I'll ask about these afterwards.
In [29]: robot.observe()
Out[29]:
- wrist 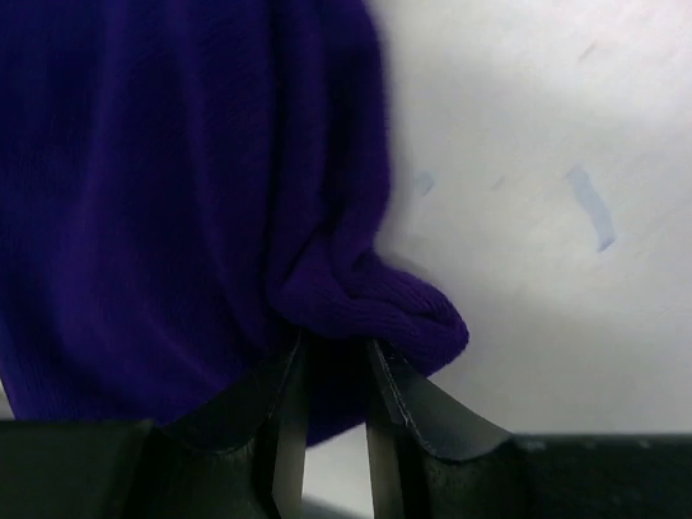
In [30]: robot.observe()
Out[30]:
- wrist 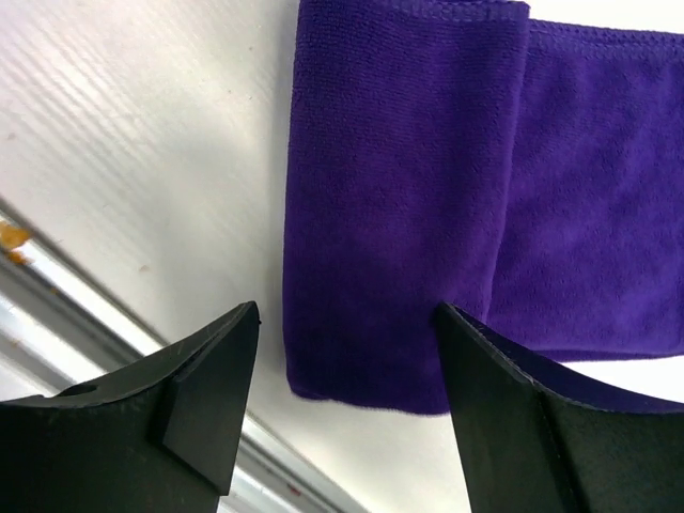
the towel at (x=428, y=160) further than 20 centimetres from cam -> No.
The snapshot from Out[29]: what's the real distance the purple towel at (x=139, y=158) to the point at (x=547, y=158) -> 10.9 centimetres.
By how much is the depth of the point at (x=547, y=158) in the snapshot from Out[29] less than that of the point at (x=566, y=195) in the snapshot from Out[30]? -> 4.4 centimetres.
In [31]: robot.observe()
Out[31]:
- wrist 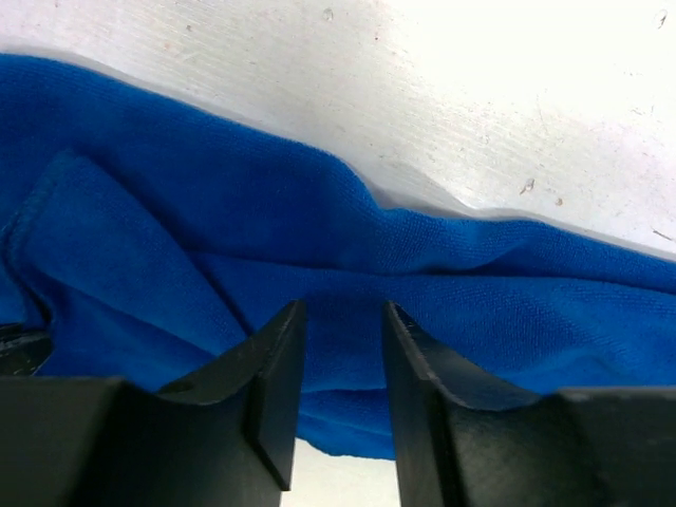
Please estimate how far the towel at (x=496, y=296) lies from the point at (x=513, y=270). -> 1.4 centimetres.
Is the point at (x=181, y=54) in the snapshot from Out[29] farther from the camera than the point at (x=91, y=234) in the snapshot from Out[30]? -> No.
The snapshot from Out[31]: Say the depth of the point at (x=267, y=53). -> 14.3 centimetres.
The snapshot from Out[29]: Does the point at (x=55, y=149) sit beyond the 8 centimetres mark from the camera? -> Yes.
